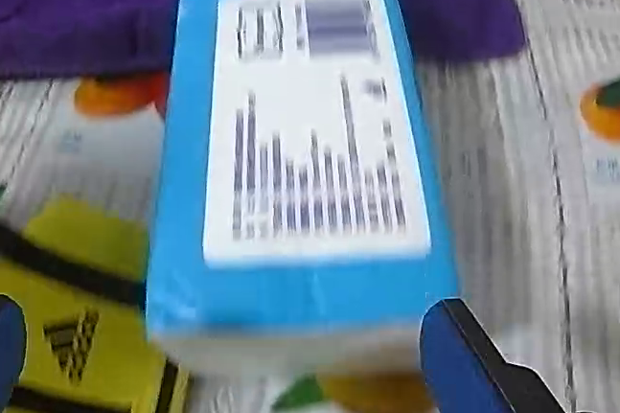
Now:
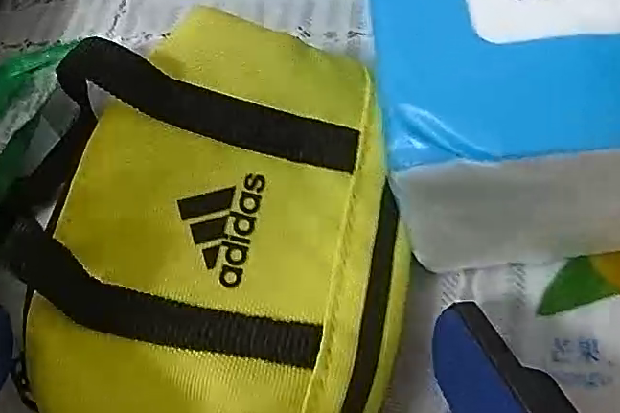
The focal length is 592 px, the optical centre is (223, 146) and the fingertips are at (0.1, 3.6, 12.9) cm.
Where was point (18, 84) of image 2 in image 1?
out of view
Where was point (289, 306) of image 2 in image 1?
[109, 395]
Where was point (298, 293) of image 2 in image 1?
[115, 388]
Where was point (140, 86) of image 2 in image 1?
[20, 250]
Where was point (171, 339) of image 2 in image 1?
[35, 410]
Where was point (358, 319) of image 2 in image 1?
[150, 406]
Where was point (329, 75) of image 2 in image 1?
[144, 249]
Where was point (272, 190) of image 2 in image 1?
[103, 321]
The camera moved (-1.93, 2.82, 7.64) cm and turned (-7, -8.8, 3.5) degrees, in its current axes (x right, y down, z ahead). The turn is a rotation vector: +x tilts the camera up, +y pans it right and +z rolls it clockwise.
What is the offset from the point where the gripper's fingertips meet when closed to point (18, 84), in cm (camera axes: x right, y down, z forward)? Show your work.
Match in image 1: out of view, so can't triangulate
Depth ≈ 15.6 cm
Right of the camera ≈ -5.6 cm
Down from the camera ≈ -1.7 cm
Offset = (right, down, depth) - fingertips = (-5.6, -1.7, 15.6) - (0.1, 3.6, 12.9) = (-5.7, -5.3, 2.7) cm
If I closed now, would that point be between the fingertips? no
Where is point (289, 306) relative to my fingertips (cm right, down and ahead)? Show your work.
Match in image 1: (109, 395)
Lens distortion: too large to triangulate
Depth ≈ 11.6 cm
Right of the camera = (x - centre x) * depth / focal length = (289 - 223) * 11.6 / 592 = 1.3 cm
Down from the camera = (y - centre y) * depth / focal length = (306 - 146) * 11.6 / 592 = 3.1 cm
Offset = (right, down, depth) - fingertips = (1.3, 3.1, 11.6) - (0.1, 3.6, 12.9) = (1.2, -0.5, -1.3) cm
If I closed now, would that point be between the fingertips? yes
